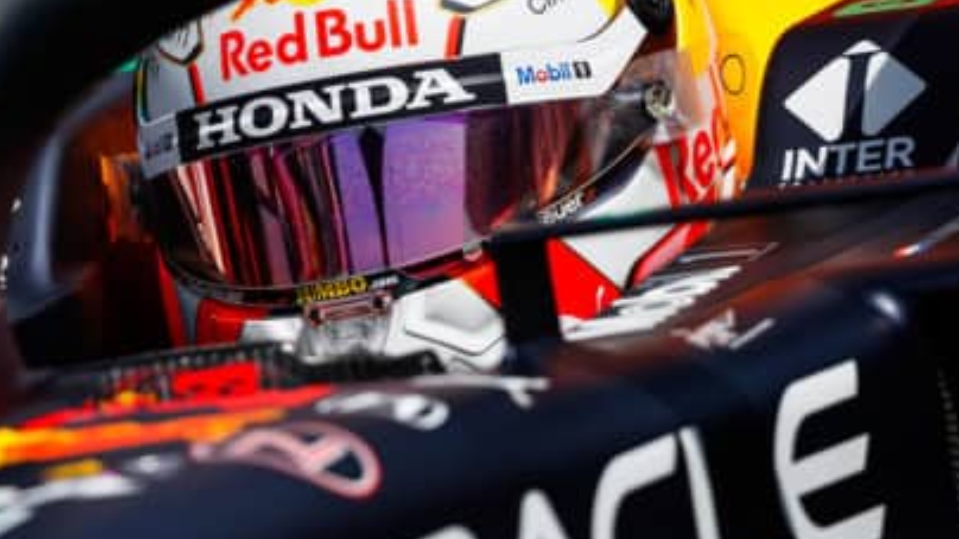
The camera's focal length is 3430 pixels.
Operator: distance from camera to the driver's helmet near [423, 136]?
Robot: 1.65 m
